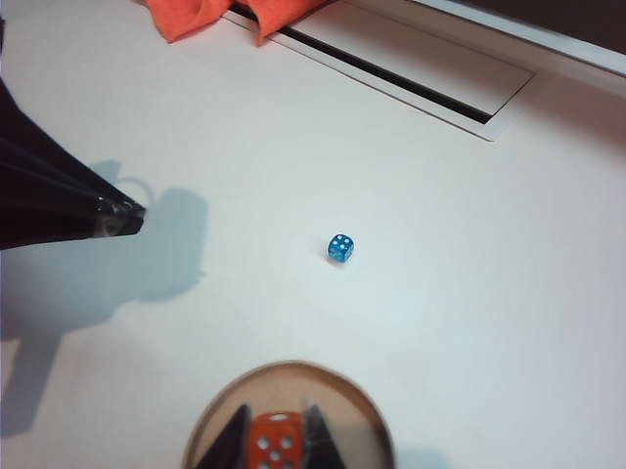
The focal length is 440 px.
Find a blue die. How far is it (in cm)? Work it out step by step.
Position in the image: (339, 248)
Opposite edges: (330, 242), (352, 253)
Span in pixels = √((352 - 330)² + (253 - 242)²) = 25 px
True span ≈ 1.4 cm
Distance = focal length · true span / span in pixels = 440 · 1.4 / 25 = 24.6 cm
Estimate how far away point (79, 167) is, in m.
0.173
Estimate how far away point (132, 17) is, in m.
0.451
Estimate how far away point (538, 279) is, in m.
0.254
